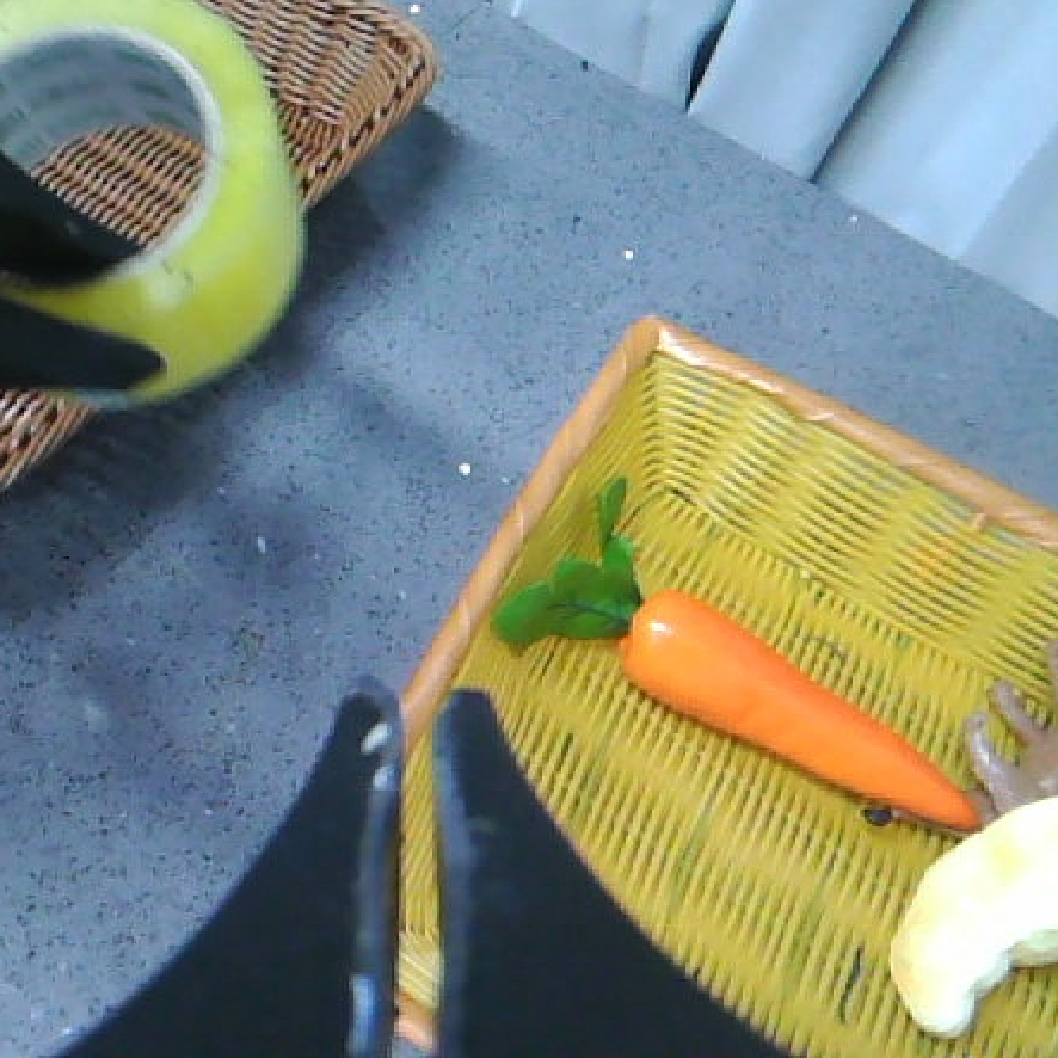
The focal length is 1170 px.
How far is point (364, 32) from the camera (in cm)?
56.1
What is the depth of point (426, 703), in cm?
38.1
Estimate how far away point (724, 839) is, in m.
0.43
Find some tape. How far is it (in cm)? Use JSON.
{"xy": [56, 60], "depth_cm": 30.6}
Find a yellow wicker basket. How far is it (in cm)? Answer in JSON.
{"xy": [901, 574], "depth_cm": 47.5}
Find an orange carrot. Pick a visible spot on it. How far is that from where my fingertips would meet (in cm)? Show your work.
Where the fingertips would meet: at (410, 777), depth ~ 11.7 cm
Orange carrot: at (710, 669), depth ~ 42.5 cm
Ahead = object depth - fingertip depth = 42.5 - 11.7 = 30.8 cm
Right of the fingertips ~ 11.1 cm
Down from the fingertips ~ 4.4 cm
Distance = sqrt(ahead**2 + right**2 + down**2) = sqrt(30.8**2 + 11.1**2 + 4.4**2) = 33.0 cm
